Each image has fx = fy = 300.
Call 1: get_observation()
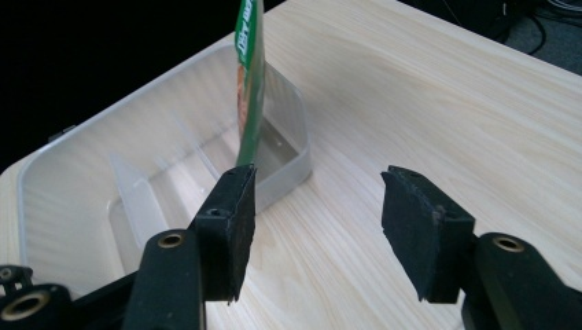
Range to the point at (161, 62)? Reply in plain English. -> Roughly 83.3 centimeters from the viewpoint.
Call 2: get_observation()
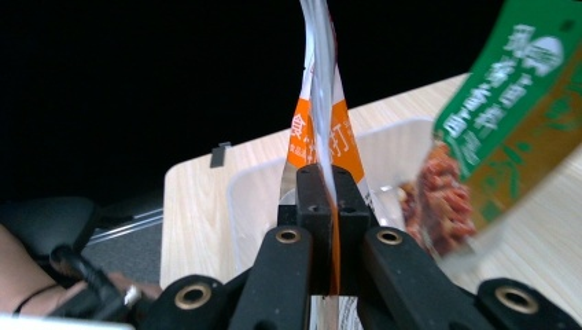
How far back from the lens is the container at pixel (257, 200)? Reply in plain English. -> About 33.3 centimeters.
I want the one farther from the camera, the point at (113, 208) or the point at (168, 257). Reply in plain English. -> That would be the point at (113, 208).
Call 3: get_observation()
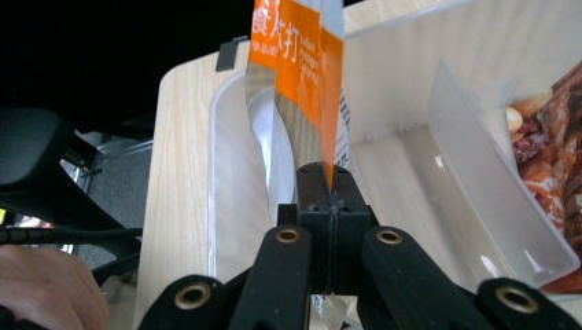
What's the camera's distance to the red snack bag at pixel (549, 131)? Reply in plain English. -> 18.0 centimeters, roughly.
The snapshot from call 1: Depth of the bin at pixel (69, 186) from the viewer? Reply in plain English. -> The camera is 29.1 centimeters from the bin at pixel (69, 186).
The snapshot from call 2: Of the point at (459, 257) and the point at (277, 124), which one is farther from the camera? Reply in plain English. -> The farther one is the point at (277, 124).
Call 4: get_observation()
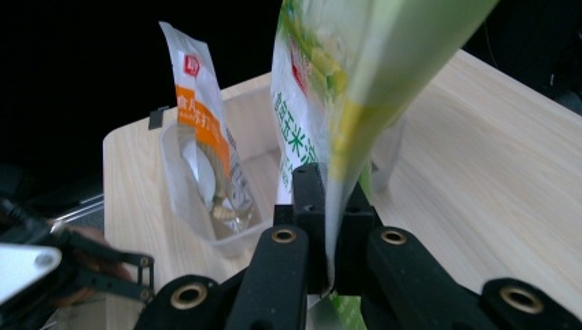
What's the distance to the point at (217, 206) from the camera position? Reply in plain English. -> About 29.7 centimeters from the camera.
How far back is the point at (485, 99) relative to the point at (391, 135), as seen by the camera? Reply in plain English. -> 9.9 centimeters farther.
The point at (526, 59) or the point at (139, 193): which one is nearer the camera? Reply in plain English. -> Going with the point at (139, 193).
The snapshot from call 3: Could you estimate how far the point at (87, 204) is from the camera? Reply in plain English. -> 40.2 centimeters, roughly.
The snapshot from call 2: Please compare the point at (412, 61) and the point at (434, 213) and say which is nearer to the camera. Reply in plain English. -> It looks like the point at (434, 213) is nearer.
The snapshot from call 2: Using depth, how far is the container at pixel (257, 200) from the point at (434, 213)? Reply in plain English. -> 17.9 centimeters or so.
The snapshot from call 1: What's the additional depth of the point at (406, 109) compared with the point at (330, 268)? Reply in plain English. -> That's about 7.4 centimeters.
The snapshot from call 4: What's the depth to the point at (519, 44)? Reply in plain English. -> About 116.8 centimeters.
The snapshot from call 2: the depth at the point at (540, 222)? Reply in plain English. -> Roughly 31.3 centimeters.
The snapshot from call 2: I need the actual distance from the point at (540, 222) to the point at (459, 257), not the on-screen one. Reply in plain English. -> 14.0 centimeters or so.
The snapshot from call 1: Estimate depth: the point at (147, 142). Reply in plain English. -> Roughly 32.0 centimeters.
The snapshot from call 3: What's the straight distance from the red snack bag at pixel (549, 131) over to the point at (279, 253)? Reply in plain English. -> Somewhere around 20.1 centimeters.
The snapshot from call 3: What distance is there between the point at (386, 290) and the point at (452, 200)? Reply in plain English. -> I get 16.8 centimeters.
